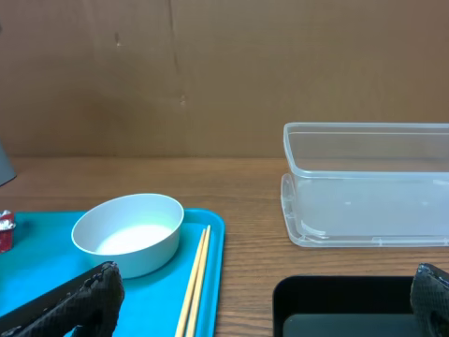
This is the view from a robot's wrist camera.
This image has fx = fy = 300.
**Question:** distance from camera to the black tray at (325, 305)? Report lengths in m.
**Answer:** Somewhere near 0.287 m.

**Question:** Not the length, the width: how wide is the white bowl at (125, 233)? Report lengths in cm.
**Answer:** I'd say 11.4 cm.

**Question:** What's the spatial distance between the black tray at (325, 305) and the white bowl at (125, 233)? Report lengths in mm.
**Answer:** It comes to 266 mm.

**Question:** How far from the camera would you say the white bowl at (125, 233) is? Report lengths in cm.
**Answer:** 39.4 cm or so.

